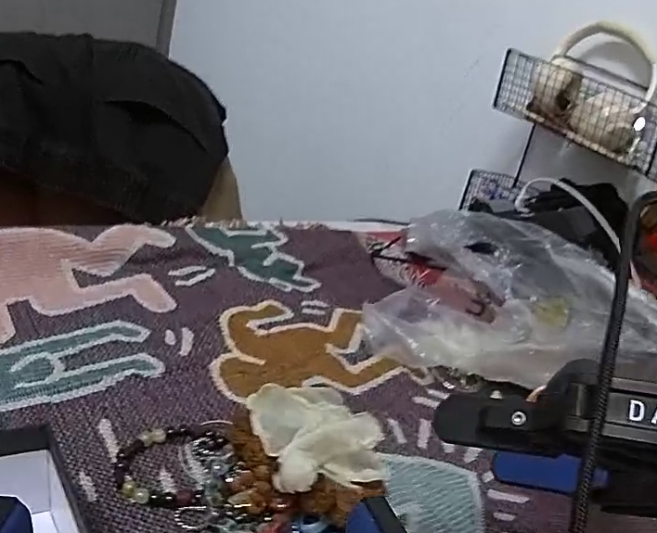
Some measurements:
closest to lens, pixel <28, 444> or pixel <316, 412>: pixel <28, 444>
estimated depth of pixel <480, 444> (inches): 7.9
farther item, pixel <39, 219> vs pixel <95, 463>: pixel <39, 219>
pixel <95, 463> to pixel <39, 219> dist (inches): 21.2
camera range to pixel <237, 103> (inches): 58.2
d(pixel <28, 444>, pixel <480, 444>) (inches): 7.1
direct distance pixel <237, 103>–pixel <410, 122> (inches): 22.8
